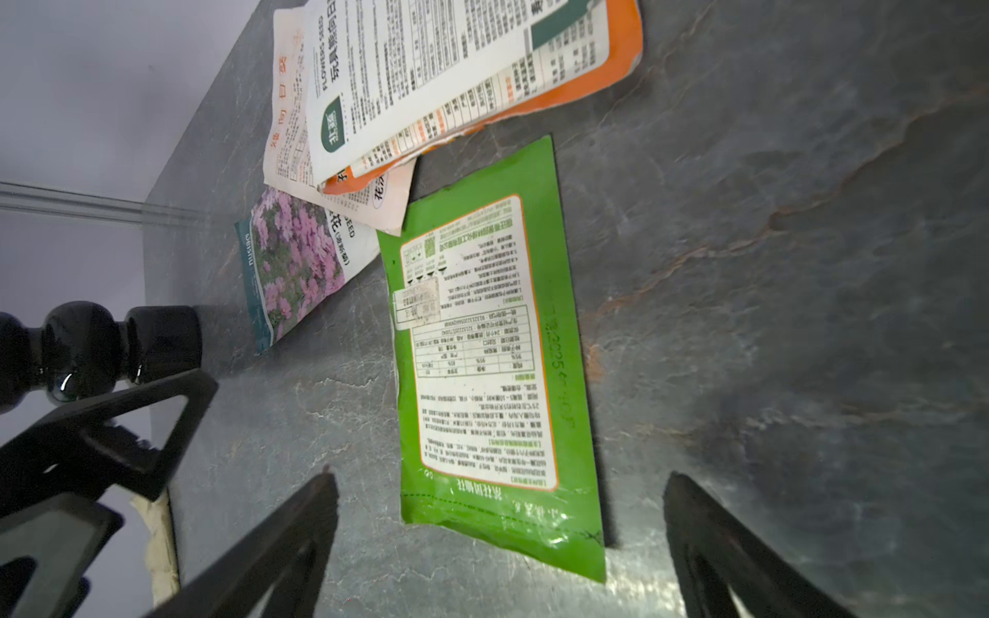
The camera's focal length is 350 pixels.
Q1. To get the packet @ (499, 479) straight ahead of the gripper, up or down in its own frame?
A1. Down

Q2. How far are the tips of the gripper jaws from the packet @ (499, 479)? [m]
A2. Approx. 0.052 metres

